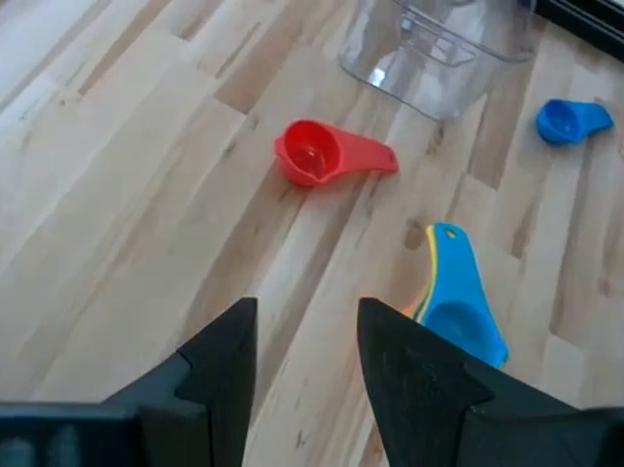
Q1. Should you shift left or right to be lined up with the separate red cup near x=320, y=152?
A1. right

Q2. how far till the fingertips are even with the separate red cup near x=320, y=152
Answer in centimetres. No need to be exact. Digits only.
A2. 32

